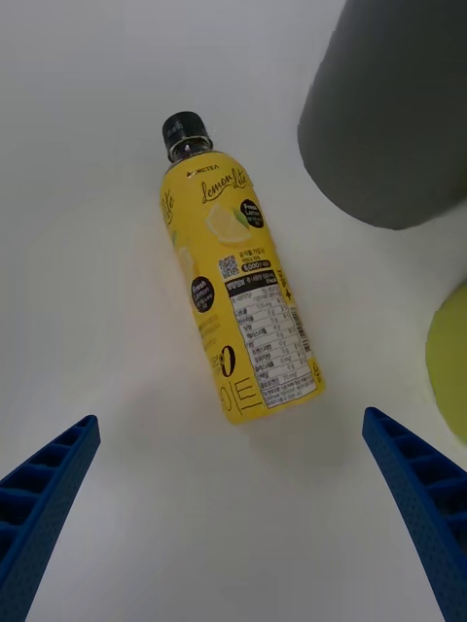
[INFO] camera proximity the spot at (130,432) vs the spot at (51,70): The spot at (130,432).
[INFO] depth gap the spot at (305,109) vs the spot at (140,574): 3.6 inches.
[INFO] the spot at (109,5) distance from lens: 12.7 inches.
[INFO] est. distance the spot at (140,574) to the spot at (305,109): 14.0 inches.
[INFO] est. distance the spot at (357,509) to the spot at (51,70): 15.7 inches.
